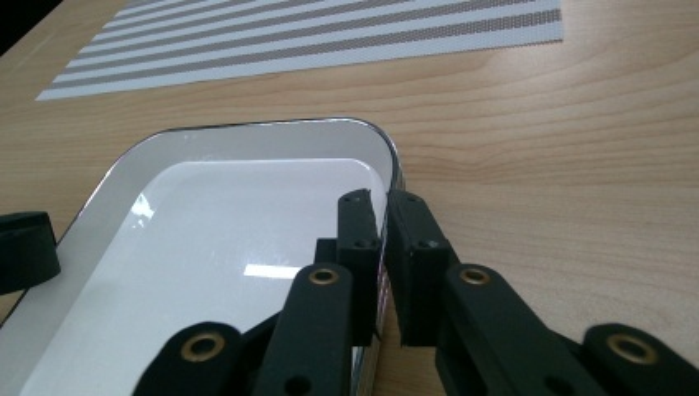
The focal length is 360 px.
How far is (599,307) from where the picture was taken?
111mm

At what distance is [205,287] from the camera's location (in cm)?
15.2

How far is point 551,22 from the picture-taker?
7.36 inches

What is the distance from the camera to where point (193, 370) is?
49mm

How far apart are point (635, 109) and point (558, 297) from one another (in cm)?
8.8

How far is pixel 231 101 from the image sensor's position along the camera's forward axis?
0.784ft

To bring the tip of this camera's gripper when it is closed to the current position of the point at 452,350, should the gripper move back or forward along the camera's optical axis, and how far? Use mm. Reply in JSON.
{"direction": "back", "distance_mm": 42}

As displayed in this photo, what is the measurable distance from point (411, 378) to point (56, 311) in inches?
6.42

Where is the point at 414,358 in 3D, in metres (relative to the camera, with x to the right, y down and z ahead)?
(0.022, 0.054, 0.119)

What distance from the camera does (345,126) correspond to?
154mm

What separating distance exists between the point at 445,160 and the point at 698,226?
86mm

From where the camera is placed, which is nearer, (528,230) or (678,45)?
(528,230)

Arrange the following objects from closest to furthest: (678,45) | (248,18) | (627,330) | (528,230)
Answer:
(627,330) < (528,230) < (678,45) < (248,18)

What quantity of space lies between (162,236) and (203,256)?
30 mm

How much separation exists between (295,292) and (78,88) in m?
0.381

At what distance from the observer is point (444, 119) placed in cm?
17.3

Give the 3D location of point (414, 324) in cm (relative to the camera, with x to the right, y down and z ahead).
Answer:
(1.4, 2.7, 7.6)

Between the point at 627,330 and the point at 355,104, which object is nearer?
the point at 627,330

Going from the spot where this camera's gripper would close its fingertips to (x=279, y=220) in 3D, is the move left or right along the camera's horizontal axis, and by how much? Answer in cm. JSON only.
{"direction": "left", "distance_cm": 4.0}

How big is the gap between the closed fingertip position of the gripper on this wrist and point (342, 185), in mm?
55

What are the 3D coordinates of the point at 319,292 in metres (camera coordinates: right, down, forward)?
(-0.005, 0.017, 0.064)

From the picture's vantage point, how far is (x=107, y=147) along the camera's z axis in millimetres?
257

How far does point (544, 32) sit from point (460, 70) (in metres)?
0.047

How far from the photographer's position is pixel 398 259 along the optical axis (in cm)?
8.0

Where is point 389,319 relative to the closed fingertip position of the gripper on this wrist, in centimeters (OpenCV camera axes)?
(0.4, 3.2, 0.1)

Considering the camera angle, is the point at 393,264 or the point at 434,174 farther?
the point at 434,174

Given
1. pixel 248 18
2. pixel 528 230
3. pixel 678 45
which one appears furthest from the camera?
pixel 248 18
